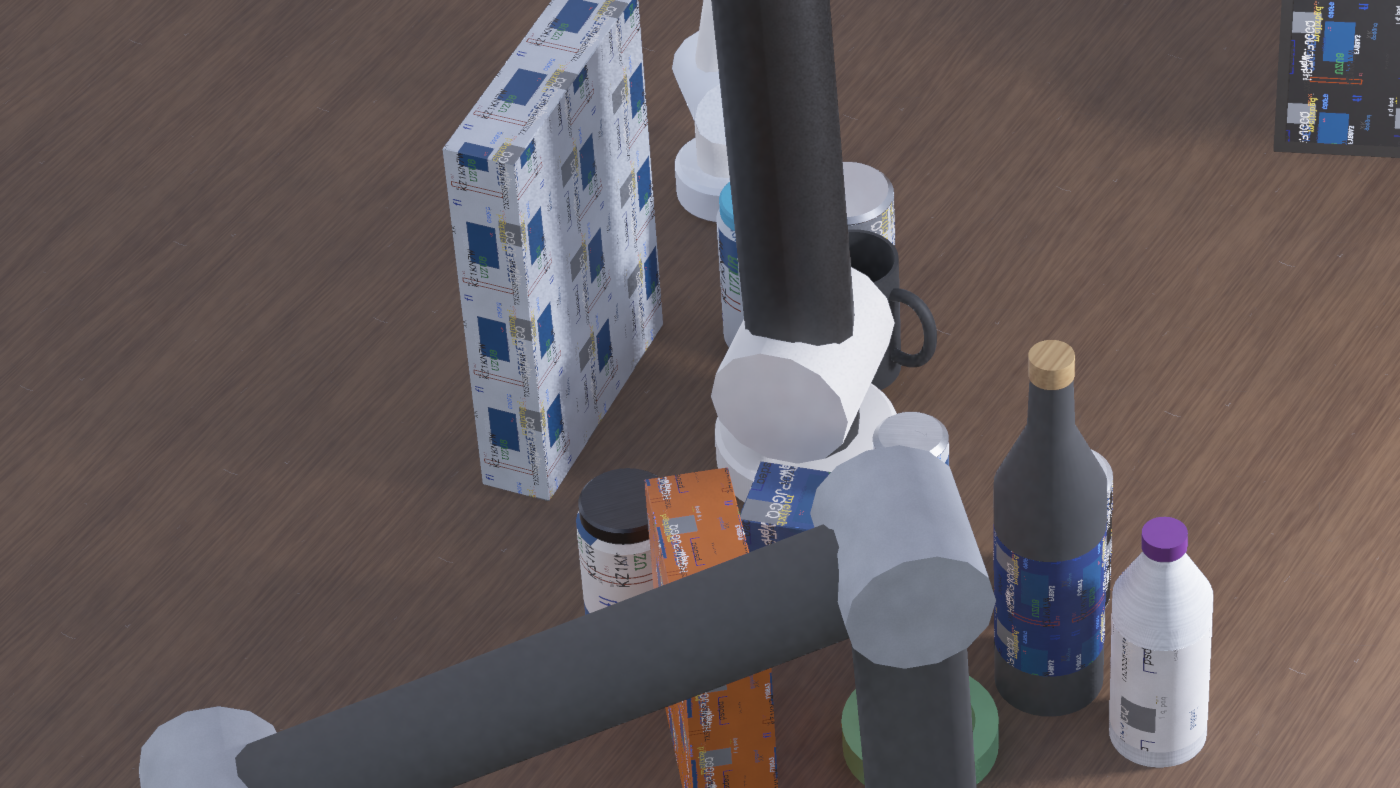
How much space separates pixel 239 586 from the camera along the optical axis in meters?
2.949

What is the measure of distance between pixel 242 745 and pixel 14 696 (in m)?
0.801

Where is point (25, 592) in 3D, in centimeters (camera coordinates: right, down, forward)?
(-49.0, 14.4, 295.6)

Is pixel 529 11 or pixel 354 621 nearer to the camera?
pixel 354 621

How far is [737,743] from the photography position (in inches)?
104.63

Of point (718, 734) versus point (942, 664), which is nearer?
point (942, 664)

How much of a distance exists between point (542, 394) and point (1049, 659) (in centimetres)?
42.7

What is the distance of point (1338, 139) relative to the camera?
308.1 cm

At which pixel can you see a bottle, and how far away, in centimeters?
(1050,551), 270.5 centimeters

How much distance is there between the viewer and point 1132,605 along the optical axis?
8.821 ft

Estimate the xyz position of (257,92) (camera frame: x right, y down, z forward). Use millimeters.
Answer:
(-368, -251, 3383)

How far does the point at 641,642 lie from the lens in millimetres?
2056

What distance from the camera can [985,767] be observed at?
2768 millimetres

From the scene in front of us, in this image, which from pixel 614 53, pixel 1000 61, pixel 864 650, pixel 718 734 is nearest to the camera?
pixel 864 650

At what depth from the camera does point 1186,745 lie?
2764 mm

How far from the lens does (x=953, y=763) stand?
2132 millimetres

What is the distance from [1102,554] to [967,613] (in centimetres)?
71.4

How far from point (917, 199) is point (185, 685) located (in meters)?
0.739
